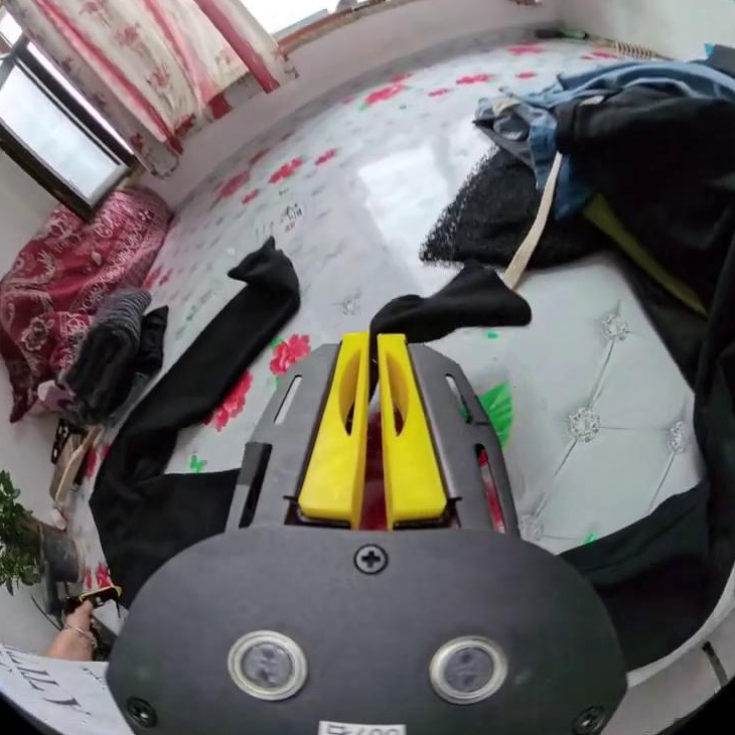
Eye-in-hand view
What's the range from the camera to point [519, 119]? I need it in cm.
Looks like 40.1 cm.
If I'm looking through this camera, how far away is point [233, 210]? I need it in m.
0.926 m or so.
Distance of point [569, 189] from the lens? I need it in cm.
27.7 cm or so.
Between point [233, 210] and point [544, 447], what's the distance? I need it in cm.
Roughly 120.2 cm.
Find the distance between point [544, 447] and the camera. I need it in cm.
I'd estimate 26.4 cm.
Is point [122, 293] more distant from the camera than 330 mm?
yes
